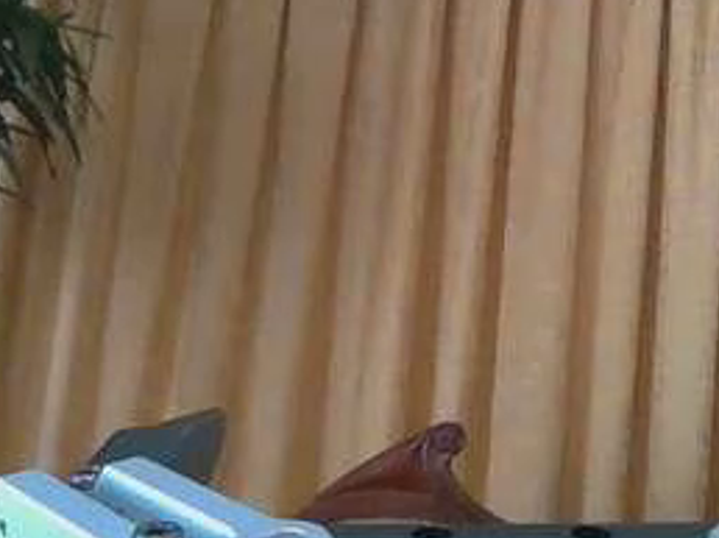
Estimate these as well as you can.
> Report the depth value at pixel [399, 464].
6.0 ft
> Report the depth value at pixel [366, 402].
7.9 ft
> Report the depth value at pixel [411, 232].
7.9 ft
> Report the depth value at pixel [268, 23].
8.1 ft
> Report the depth value at pixel [586, 475].
7.8 ft
